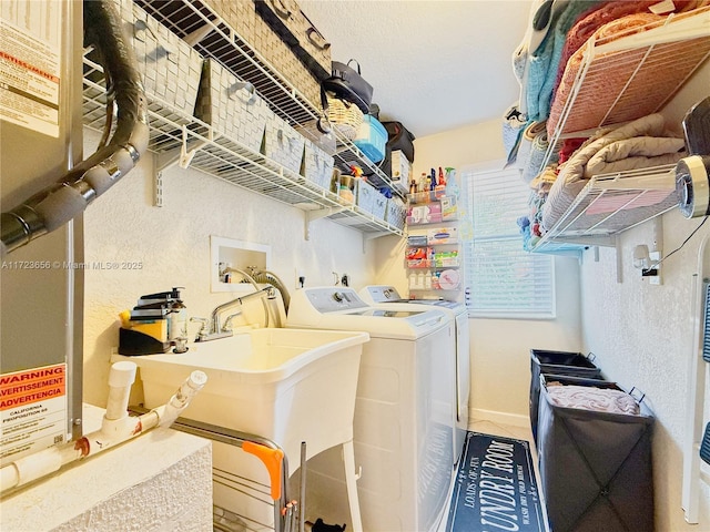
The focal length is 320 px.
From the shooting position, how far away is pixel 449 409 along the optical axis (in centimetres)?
199

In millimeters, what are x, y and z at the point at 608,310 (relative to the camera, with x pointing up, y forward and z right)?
(-260, 1844, 1468)

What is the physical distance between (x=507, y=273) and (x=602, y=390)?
5.00ft

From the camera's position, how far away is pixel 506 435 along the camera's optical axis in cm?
267

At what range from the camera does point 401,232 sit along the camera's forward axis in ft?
10.3

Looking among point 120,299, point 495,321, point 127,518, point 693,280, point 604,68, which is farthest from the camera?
point 495,321

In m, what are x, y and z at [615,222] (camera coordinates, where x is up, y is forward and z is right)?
(0.18, 1.33, 1.08)

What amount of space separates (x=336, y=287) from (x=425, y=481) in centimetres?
114

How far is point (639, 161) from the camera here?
0.86 m

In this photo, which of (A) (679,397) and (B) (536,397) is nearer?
(A) (679,397)

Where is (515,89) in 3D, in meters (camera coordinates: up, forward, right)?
(1.38, 2.48, 1.25)

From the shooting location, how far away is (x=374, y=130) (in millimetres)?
2252

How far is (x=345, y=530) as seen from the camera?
1.46 metres

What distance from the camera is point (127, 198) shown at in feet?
3.94

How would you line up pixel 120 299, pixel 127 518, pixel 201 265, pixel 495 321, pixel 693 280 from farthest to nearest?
pixel 495 321 > pixel 201 265 > pixel 120 299 > pixel 693 280 > pixel 127 518

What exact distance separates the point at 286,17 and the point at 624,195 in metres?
1.44

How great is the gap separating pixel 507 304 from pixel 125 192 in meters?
2.92

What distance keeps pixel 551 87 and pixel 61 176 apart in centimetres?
146

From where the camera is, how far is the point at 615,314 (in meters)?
1.71

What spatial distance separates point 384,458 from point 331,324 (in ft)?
2.14

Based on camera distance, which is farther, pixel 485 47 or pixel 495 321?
pixel 495 321

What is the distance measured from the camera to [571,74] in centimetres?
84

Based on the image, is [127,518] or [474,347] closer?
[127,518]
